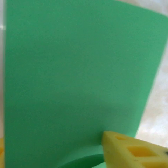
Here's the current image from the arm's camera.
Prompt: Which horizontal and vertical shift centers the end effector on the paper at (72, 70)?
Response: Right by 0.3 centimeters; up by 4.7 centimeters.

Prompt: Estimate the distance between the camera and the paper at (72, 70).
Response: About 7.5 centimeters.

